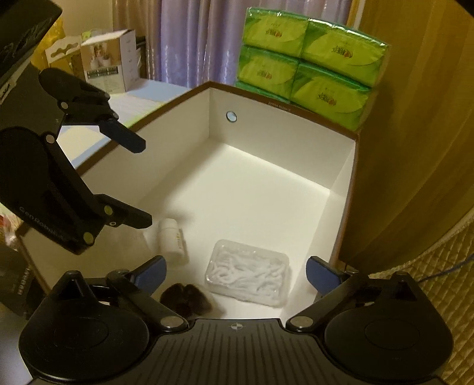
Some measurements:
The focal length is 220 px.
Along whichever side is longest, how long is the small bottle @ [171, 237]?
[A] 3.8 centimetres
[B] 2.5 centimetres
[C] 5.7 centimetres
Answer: [C] 5.7 centimetres
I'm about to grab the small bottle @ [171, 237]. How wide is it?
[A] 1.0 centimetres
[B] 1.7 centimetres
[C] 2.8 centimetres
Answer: [C] 2.8 centimetres
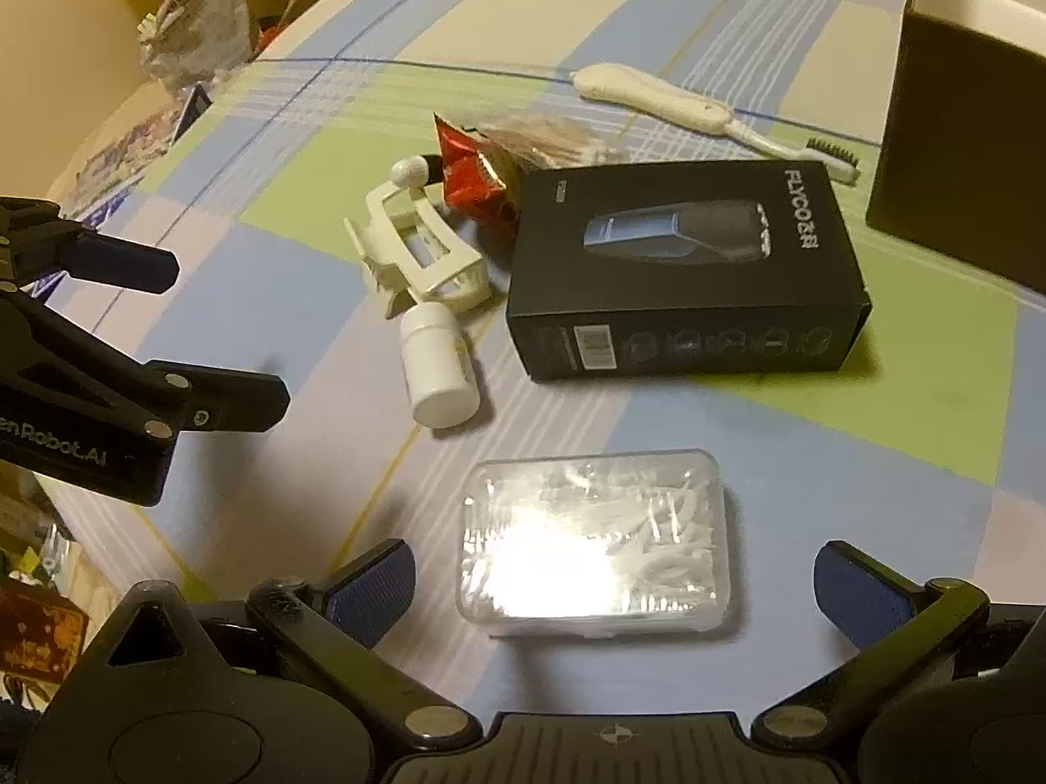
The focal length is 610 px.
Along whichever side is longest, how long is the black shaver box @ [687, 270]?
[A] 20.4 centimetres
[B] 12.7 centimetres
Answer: [B] 12.7 centimetres
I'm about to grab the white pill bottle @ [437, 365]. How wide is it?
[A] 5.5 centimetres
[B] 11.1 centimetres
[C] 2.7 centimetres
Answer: [C] 2.7 centimetres
